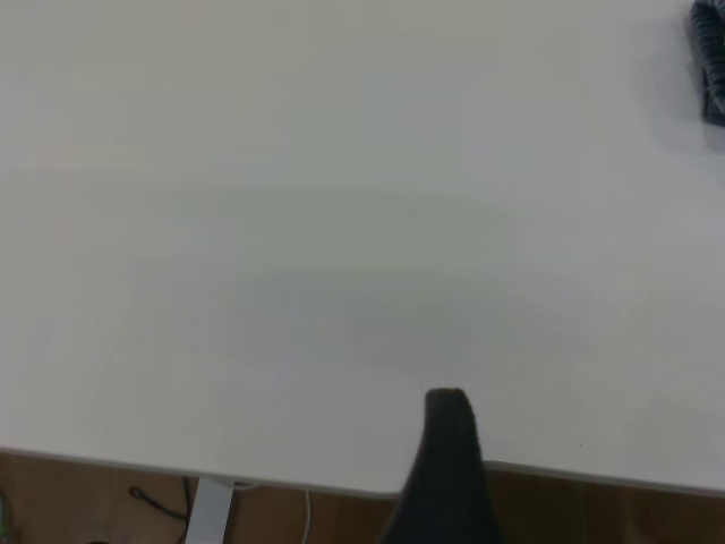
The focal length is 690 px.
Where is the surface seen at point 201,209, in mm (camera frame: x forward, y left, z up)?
(422, 103, 44)

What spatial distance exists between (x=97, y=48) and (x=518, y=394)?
0.367 metres

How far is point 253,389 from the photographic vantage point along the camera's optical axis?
379 millimetres

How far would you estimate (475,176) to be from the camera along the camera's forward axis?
1.406 feet

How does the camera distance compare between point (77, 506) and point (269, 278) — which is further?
point (77, 506)

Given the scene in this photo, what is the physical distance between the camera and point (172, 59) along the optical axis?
0.475 m

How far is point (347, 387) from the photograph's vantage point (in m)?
0.379

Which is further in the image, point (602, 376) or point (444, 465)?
point (602, 376)

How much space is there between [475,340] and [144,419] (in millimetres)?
184

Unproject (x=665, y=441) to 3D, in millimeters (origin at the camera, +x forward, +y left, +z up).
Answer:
(360, -151, -83)

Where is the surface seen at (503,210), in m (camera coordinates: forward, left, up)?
(0.422, -0.081, 0.043)

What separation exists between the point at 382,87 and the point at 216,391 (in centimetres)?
22.0

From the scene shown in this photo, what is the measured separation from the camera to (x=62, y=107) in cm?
46.0

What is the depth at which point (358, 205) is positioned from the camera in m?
0.422

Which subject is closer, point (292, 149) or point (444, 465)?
point (444, 465)

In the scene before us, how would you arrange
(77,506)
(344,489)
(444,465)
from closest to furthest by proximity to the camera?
1. (444,465)
2. (344,489)
3. (77,506)

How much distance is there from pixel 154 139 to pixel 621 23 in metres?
0.325

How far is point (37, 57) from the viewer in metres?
0.483

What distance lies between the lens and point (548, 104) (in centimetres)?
44.8

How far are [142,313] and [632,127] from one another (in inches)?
12.76

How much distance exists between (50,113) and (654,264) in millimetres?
391

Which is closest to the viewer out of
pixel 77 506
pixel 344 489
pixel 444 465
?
pixel 444 465

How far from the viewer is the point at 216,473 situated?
0.359m
